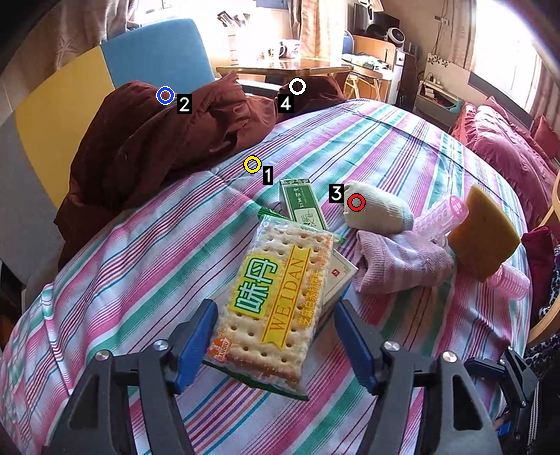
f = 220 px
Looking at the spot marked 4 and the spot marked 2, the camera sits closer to the spot marked 2.
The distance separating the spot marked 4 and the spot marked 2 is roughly 31.2 centimetres.
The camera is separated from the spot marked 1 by 27.8 centimetres.
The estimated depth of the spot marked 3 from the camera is 18.7 centimetres.
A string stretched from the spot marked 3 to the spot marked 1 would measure 15.7 centimetres.
